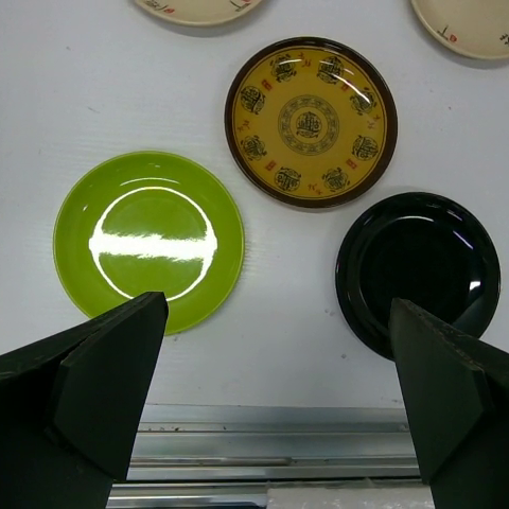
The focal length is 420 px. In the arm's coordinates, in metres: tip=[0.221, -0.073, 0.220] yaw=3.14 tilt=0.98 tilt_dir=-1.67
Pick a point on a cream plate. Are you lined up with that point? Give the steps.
Cream plate: pixel (478, 29)
Spot straight below the gripper: (249, 299)
Gap right in the image ≈ 0.216 m
Gap up in the image ≈ 0.260 m
Image right, in the arm's axes = (cos(yaw), sin(yaw)) = (cos(3.14), sin(3.14)) = (-1.000, 0.002)
Image up, in the arm's axes = (-sin(yaw), cos(yaw)) = (-0.002, -1.000)
Move = gap right × image right + gap up × image up = 0.216 × (-1.000, 0.002) + 0.260 × (-0.002, -1.000) = (-0.217, -0.260) m
Target = tip + move = (0.221, -0.073) + (-0.217, -0.260) = (0.004, -0.333) m
Length of the move = √((-0.217)² + (-0.260)²) = 0.339 m
Lined up (within 0.02 m)? 0.339 ≥ 0.02, so no
